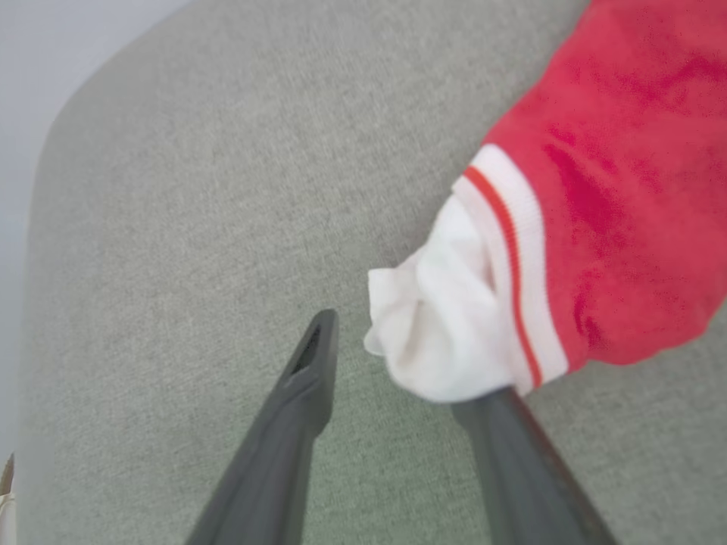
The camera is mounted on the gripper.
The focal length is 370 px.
> Report the depth value at point (x=484, y=90). [millimeters]
approx. 156 millimeters
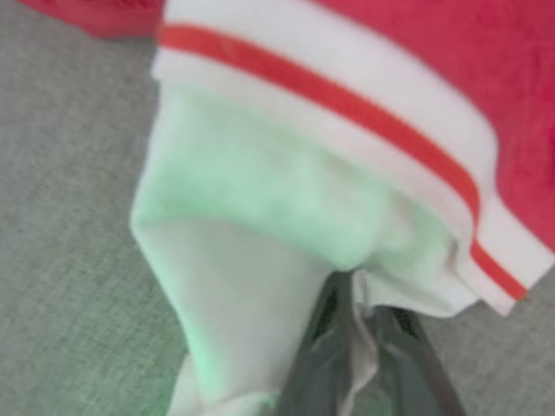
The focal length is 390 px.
> Report the depth value at point (x=35, y=58). [millimeters]
approx. 110 millimeters
